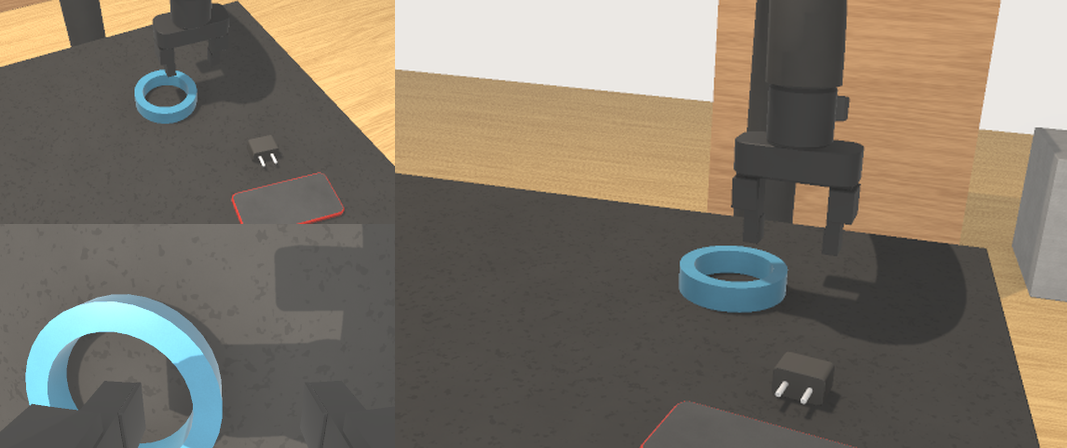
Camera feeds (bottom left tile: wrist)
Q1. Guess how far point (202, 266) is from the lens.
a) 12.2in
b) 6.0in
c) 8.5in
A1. b)

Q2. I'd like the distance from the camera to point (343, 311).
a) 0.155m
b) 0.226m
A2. a)

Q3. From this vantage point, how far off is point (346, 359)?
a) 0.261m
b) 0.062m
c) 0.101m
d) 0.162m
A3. d)

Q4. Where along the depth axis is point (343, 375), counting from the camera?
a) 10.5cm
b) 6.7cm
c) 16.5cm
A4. c)

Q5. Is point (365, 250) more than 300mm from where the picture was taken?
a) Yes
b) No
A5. b)

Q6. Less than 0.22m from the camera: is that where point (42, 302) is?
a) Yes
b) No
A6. a)

